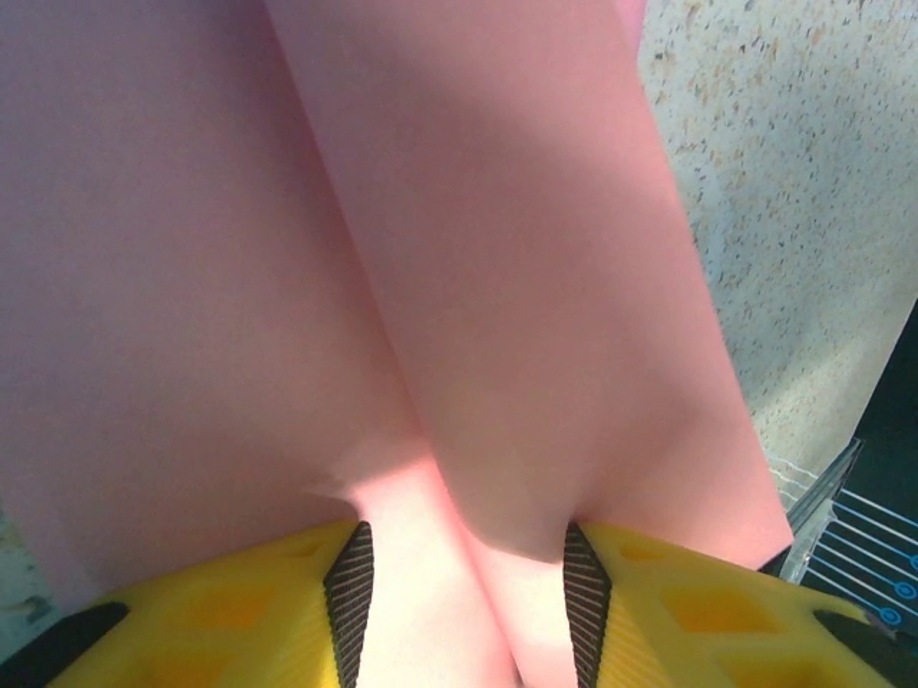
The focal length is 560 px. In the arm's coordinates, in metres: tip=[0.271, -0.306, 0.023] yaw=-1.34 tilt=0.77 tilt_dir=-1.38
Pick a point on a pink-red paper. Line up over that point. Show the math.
Pink-red paper: at (339, 254)
Spot straight below the gripper: (418, 508)
Gap right in the image ≈ -0.012 m
Gap up in the image ≈ 0.051 m
Image right, in the arm's axes = (cos(yaw), sin(yaw)) = (cos(-1.34), sin(-1.34)) = (0.229, -0.973)
Image up, in the arm's axes = (-sin(yaw), cos(yaw)) = (0.973, 0.229)
Move = gap right * image right + gap up * image up = -0.012 * (0.229, -0.973) + 0.051 * (0.973, 0.229) = (0.047, 0.023) m
Target = tip + move = (0.271, -0.306) + (0.047, 0.023) = (0.318, -0.283) m
Length of the move = sqrt(0.047^2 + 0.023^2) = 0.052 m
Already lined up (within 0.02 m)? 0.052 >= 0.02, so no
